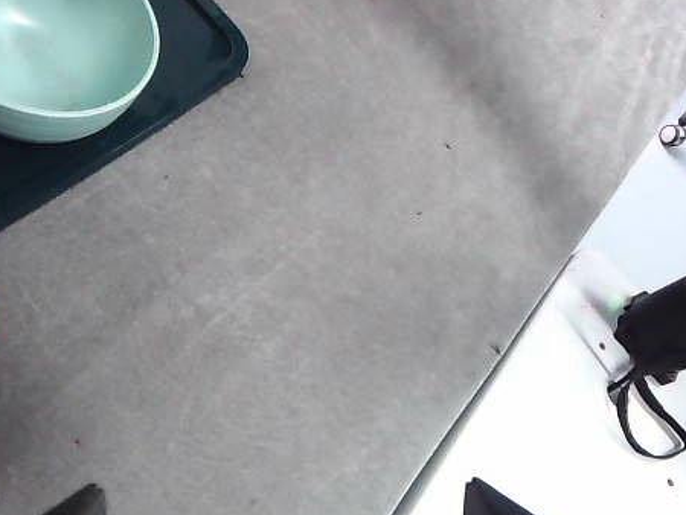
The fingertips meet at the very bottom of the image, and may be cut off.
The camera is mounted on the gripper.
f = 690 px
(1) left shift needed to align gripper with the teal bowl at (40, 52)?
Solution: Yes
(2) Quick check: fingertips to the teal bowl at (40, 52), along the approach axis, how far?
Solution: Estimated 0.313 m.
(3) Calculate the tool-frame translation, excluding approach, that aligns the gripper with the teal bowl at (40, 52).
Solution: Shift 0.139 m to the left and 0.083 m up.
